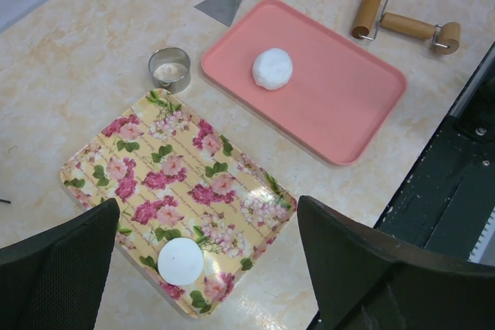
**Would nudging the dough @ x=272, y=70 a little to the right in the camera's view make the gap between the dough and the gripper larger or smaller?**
larger

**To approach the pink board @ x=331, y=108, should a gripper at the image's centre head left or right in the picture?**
right

